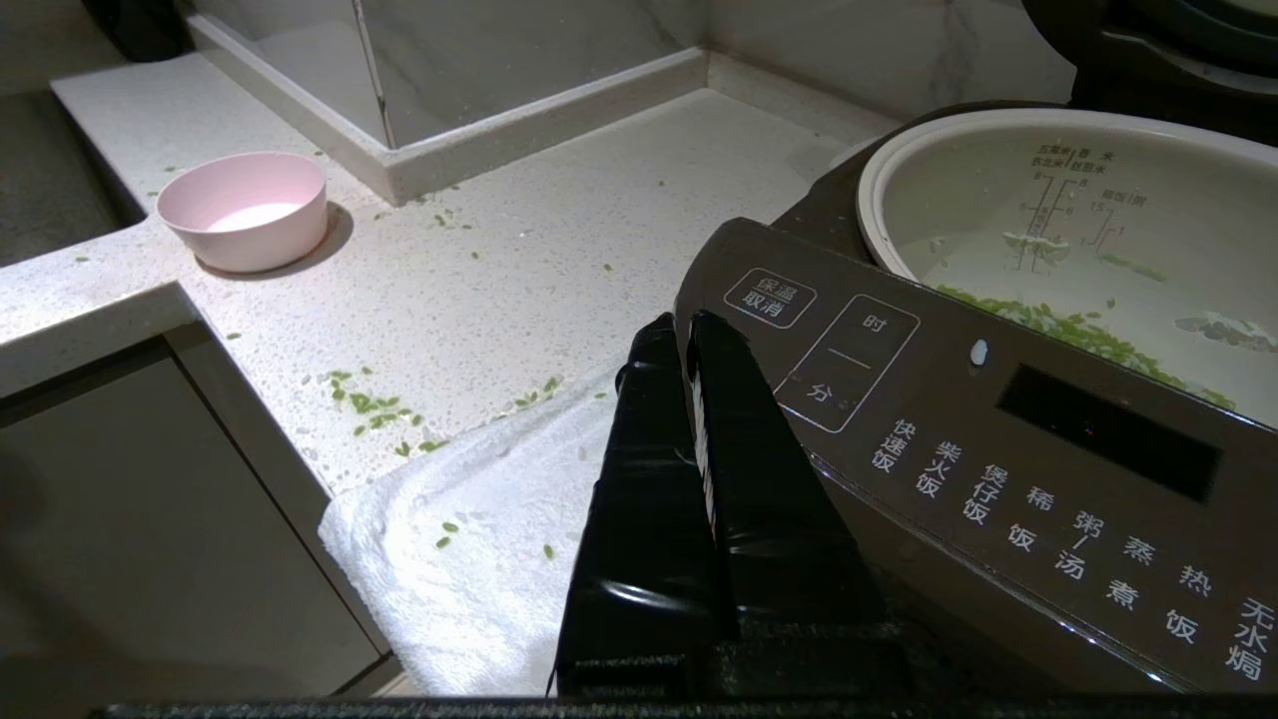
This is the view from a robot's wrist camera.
Question: Assuming the axes x right, y down, z forward, what is the location of the rice cooker in centimetres relative to the camera?
Answer: [9.9, 2.4, 13.8]

